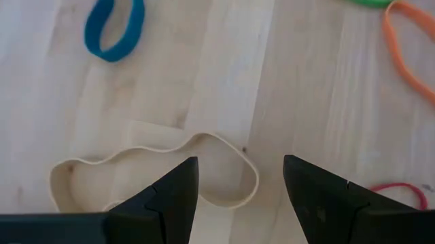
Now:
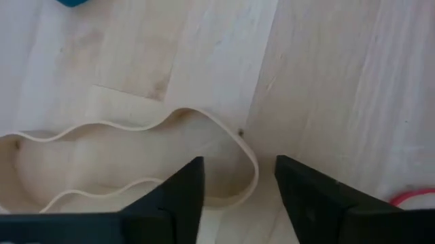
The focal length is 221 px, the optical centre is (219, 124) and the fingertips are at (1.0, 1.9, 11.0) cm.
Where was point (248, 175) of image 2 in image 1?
[251, 182]
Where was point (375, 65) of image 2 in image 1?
[340, 93]
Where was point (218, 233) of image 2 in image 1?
[231, 233]
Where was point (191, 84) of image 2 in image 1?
[204, 115]
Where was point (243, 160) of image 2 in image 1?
[247, 170]
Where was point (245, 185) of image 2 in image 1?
[250, 191]
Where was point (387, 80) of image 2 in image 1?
[350, 103]
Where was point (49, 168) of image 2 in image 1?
[97, 185]
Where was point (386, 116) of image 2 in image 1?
[352, 131]
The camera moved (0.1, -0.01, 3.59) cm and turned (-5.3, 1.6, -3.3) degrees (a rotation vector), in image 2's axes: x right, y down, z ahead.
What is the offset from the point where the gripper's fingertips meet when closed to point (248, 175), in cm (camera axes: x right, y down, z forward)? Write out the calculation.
Same point in image 1: (251, 182)
Lens distortion: small
Corrected for the turn = (251, 182) rotated by (5.3, -1.6, 3.3) degrees = (241, 162)
Parallax in y = 162 − 175 = -13 px
Pixels from centre = 162 − 124 = 38 px
Depth = (focal length × move down − pixels from centre × move ahead) / parallax = (221 × (-0.01) − 38 × 3.59) / (-13) = (-2.21 − 136.42) / (-13) = -138.63 / (-13) = 10.7 cm
Right of the camera = (x − centre x) × depth / focal length = (248 − 219) × 10.7 / 221 = 1.4 cm
Down from the camera = (y − centre y) × depth / focal length = (175 − 124) × 10.7 / 221 = 2.5 cm
Offset = (right, down, depth) − fingertips = (1.4, 2.5, 10.7) − (1.0, 1.9, 11.0) = (0.4, 0.6, -0.3) cm
Would closing now pinch that exact spot? yes
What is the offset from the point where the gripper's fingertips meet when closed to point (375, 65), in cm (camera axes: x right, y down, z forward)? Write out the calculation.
Same point in image 1: (340, 93)
Lens distortion: small
Corrected for the turn = (340, 93) rotated by (5.3, -1.6, 3.3) degrees = (336, 79)
Parallax in x = 336 − 375 = -39 px
Pixels from centre = 336 − 219 = 117 px
Depth = (focal length × move right − pixels from centre × move ahead) / parallax = (221 × 0.1 − 117 × 3.59) / (-39) = (22.1 − 420.03) / (-39) = -397.93 / (-39) = 10.2 cm
Right of the camera = (x − centre x) × depth / focal length = (375 − 219) × 10.2 / 221 = 7.2 cm
Down from the camera = (y − centre y) × depth / focal length = (65 − 124) × 10.2 / 221 = -2.7 cm
Offset = (right, down, depth) − fingertips = (7.2, -2.7, 10.2) − (1.0, 1.9, 11.0) = (6.2, -4.6, -0.8) cm
Would closing now pinch that exact spot? no
